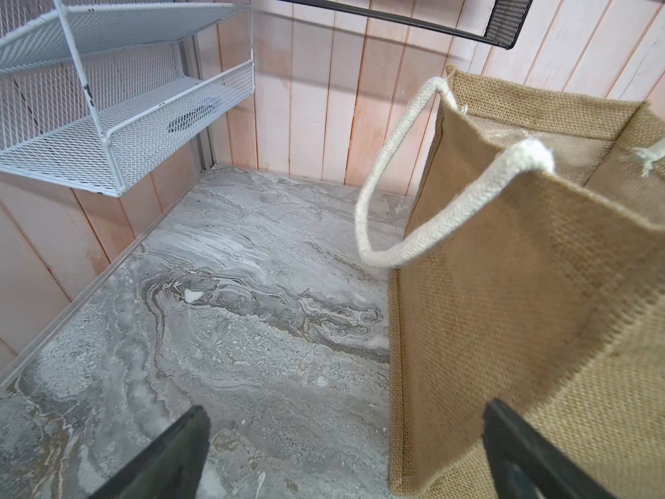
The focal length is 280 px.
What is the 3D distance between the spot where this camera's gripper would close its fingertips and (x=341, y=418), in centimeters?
17.9

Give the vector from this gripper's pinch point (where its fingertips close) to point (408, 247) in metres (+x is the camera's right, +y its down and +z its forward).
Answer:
(0.040, -0.053, 0.068)

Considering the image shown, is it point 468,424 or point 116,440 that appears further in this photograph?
point 116,440

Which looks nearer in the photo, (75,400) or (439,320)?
(439,320)

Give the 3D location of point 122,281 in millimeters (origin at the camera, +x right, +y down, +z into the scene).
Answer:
(-244, 36, 340)

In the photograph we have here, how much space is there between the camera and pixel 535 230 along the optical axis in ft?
0.36

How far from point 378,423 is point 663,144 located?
309 millimetres

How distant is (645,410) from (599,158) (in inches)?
9.00

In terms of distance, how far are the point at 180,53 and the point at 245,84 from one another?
124 millimetres

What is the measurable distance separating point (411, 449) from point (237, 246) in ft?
1.01

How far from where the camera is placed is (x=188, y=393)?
25.5 cm

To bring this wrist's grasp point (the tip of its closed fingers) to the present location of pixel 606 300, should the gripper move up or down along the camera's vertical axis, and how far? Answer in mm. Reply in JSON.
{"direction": "up", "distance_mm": 37}

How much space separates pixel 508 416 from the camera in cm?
7.9

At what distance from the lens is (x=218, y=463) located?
219mm

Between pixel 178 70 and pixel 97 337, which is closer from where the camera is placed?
pixel 97 337

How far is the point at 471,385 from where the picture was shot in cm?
14.8

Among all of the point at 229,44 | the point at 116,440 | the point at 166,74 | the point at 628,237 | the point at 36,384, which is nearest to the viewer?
the point at 628,237

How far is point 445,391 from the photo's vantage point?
0.17 metres

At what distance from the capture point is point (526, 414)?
11.3 cm

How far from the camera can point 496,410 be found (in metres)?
0.08

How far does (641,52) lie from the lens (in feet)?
1.37

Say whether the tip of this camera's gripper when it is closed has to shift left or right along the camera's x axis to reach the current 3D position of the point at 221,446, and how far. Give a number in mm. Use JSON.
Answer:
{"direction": "left", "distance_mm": 94}

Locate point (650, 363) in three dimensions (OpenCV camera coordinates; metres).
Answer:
(0.124, 0.041, 0.101)

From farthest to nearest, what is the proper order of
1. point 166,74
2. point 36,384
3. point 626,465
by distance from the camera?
point 166,74 → point 36,384 → point 626,465

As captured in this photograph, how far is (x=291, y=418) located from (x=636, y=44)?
27.18 inches

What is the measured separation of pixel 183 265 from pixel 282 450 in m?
0.24

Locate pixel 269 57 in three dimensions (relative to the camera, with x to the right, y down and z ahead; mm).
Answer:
(-107, -307, 489)
